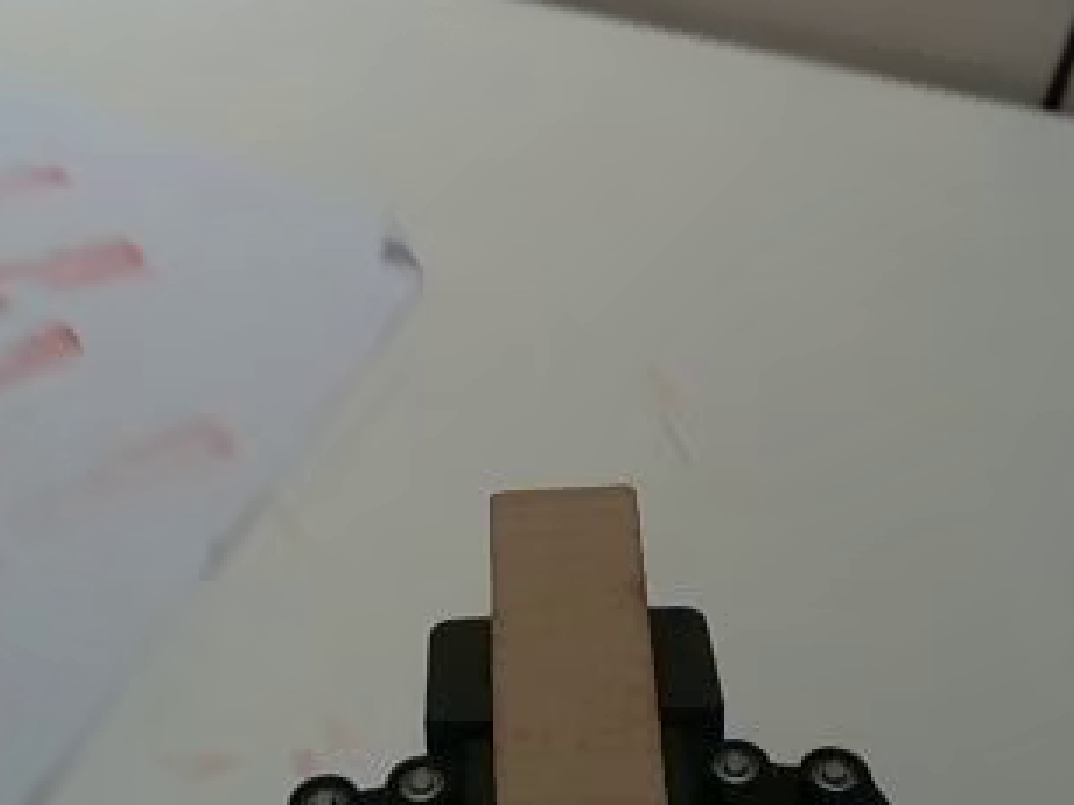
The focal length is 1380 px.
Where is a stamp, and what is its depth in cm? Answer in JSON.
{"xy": [571, 670], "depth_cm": 15.3}
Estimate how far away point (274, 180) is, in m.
0.330
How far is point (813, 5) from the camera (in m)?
0.364
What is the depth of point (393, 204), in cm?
32.5
